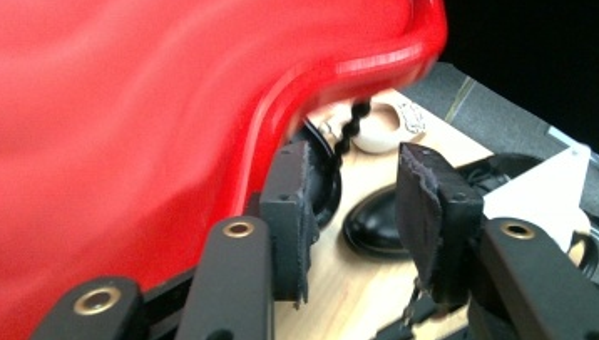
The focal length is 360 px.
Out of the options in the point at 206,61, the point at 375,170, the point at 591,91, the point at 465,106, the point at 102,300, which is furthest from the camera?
the point at 465,106

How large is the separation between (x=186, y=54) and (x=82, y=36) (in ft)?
0.116

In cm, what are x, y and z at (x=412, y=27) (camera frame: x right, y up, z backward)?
(6.0, 7.5, -18.8)

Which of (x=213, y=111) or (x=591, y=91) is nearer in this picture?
(x=213, y=111)

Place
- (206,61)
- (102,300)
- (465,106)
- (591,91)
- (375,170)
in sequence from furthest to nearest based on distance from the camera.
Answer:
1. (465,106)
2. (591,91)
3. (375,170)
4. (206,61)
5. (102,300)

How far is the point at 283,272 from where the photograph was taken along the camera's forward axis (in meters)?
0.081

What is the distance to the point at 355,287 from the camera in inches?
16.76

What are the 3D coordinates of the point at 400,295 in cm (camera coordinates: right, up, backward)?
(12.1, -15.0, -42.9)

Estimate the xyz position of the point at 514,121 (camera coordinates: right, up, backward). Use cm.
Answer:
(93.9, 21.2, -153.1)

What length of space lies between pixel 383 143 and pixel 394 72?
0.358m

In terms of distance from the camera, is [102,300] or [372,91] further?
[372,91]

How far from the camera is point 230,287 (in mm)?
58

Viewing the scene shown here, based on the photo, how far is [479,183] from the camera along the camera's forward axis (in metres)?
0.412

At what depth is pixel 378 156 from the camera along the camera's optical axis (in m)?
0.530

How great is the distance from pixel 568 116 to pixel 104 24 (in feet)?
4.967

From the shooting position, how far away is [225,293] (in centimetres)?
5.7

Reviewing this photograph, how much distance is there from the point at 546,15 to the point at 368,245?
108.5 cm

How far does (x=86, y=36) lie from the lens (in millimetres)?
128

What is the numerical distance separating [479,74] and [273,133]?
146.7 centimetres

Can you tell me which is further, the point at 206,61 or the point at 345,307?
the point at 345,307

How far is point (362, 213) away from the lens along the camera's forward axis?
1.397ft

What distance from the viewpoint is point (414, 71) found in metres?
0.168

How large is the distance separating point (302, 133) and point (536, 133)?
1.539 metres
